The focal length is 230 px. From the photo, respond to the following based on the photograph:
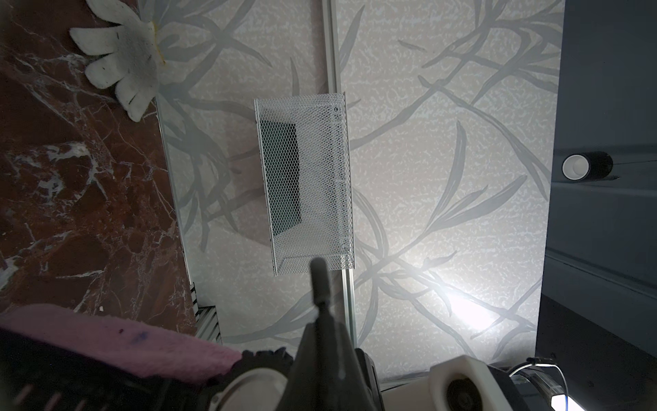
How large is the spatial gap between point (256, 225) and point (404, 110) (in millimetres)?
463

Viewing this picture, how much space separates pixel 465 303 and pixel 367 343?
30.5 cm

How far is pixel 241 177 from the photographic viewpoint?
1.889 feet

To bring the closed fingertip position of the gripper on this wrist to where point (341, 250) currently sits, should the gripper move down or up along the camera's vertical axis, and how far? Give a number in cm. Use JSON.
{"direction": "down", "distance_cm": 6.0}

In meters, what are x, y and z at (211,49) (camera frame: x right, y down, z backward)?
(-0.265, -0.331, -0.526)

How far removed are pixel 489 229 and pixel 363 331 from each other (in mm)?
441

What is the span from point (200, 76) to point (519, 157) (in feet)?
2.68

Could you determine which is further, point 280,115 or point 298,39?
point 298,39

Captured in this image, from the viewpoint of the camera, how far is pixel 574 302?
1925 millimetres

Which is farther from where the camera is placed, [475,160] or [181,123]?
[475,160]

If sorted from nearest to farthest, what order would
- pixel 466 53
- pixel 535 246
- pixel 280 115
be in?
1. pixel 280 115
2. pixel 466 53
3. pixel 535 246

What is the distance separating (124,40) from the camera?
377 mm

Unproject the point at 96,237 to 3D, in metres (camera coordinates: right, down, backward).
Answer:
(-0.312, 0.042, -0.311)

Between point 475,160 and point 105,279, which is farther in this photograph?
point 475,160

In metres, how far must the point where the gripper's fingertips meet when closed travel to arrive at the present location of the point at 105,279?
0.38

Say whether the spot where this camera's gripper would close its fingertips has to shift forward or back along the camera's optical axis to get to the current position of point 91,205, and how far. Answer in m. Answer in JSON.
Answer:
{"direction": "forward", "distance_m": 0.213}

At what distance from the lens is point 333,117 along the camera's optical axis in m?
0.52

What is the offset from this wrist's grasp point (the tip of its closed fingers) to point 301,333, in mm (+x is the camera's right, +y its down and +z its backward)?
(-73, 291, -558)

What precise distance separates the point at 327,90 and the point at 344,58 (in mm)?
77

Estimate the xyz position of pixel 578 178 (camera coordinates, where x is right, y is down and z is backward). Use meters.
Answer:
(1.601, -0.153, -1.465)

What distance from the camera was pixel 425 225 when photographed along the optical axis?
2.045 ft

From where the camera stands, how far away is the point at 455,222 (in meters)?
0.63

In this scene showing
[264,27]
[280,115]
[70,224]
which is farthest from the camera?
[264,27]

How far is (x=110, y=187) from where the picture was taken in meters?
0.34

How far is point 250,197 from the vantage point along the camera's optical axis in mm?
585

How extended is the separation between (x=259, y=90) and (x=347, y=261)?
439 millimetres

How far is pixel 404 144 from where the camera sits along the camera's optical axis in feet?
1.93
